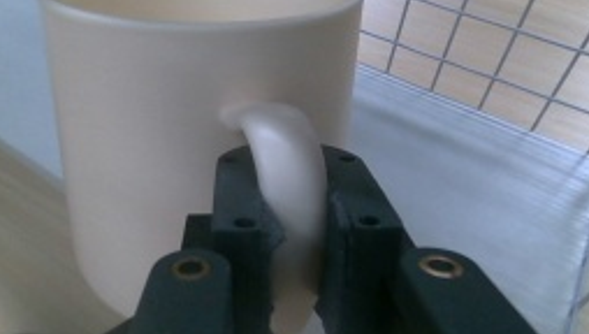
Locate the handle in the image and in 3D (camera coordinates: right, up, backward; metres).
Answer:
[284, 168], at (-0.002, 0.000, -0.083)

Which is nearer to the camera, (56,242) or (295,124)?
(295,124)

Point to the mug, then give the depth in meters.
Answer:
[177, 112], 0.095 meters

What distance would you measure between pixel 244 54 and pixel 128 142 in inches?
1.33

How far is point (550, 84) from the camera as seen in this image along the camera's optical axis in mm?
311

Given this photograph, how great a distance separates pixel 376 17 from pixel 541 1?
13.2 centimetres

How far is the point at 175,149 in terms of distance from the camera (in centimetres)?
10.3

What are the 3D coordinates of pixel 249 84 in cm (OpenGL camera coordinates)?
(-0.9, 1.6, -9.5)

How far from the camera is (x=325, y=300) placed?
89 millimetres

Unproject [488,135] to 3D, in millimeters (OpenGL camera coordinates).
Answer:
(91, 15, -251)

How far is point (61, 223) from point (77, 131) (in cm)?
10.5

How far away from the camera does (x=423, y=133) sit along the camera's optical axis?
0.247 metres

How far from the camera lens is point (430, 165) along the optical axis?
23.1 centimetres

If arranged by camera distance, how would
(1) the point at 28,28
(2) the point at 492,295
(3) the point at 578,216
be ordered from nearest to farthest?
(2) the point at 492,295
(3) the point at 578,216
(1) the point at 28,28

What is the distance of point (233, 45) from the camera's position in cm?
8.9

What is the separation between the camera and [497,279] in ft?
0.635

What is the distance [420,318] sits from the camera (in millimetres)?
67

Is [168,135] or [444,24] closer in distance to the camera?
[168,135]

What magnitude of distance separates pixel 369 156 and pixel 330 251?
15.0cm
